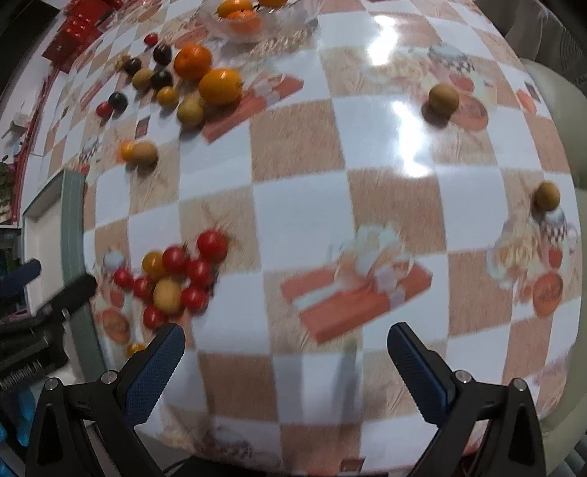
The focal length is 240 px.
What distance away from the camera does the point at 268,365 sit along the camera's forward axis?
0.537 feet

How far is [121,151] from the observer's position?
18.0 cm

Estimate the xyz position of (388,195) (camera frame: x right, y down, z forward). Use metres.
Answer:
(0.065, -0.030, 0.155)

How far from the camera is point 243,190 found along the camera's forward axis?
173 mm

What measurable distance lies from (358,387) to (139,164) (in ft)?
0.86

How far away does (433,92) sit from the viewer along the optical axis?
0.13m

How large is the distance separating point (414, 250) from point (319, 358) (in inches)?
3.96

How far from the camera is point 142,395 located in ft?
0.19

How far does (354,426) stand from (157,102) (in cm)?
36.2

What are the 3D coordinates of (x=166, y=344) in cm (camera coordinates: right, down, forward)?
(-5.4, 4.4, 8.4)

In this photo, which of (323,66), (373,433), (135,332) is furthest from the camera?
(135,332)

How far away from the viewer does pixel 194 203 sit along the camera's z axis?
0.593ft

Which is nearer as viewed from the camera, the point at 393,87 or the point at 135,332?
the point at 393,87

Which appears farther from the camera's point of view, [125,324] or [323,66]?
[125,324]

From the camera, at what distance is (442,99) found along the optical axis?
130mm

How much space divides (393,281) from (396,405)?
0.10 m

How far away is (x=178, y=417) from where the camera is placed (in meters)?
0.17
